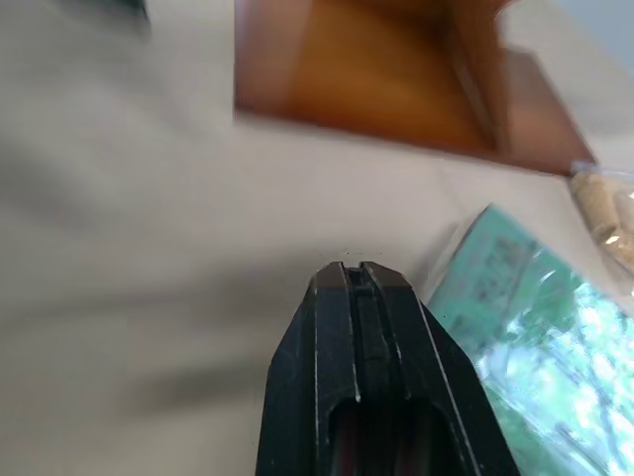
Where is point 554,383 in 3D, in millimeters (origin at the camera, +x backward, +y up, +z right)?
(-151, -57, 95)

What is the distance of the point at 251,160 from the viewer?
0.191m

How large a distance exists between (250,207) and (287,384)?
125mm

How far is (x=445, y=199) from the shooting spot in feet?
0.728

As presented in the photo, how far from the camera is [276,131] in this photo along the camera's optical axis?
206mm

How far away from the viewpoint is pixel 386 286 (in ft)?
0.248

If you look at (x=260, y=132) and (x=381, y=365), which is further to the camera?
(x=260, y=132)

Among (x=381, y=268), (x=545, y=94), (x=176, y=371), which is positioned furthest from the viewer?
(x=545, y=94)

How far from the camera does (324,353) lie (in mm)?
63

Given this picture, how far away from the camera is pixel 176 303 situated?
0.471 ft

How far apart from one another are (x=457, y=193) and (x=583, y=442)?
133 millimetres

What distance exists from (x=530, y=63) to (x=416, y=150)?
23.7 cm

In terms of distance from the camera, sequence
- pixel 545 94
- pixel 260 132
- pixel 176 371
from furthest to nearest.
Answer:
1. pixel 545 94
2. pixel 260 132
3. pixel 176 371

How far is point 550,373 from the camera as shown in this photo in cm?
15.1

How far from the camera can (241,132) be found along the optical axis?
0.197m

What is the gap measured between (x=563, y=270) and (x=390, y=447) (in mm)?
177

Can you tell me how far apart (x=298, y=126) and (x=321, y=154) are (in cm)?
2.2

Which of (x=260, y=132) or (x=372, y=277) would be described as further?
(x=260, y=132)

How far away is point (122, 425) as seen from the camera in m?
0.119

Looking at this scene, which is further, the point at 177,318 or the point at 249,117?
the point at 249,117

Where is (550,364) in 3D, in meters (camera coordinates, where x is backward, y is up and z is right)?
(-0.152, -0.050, 0.094)

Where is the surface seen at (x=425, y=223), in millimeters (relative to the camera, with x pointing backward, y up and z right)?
(-204, 7, 59)

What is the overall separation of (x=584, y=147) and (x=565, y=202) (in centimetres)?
8.9
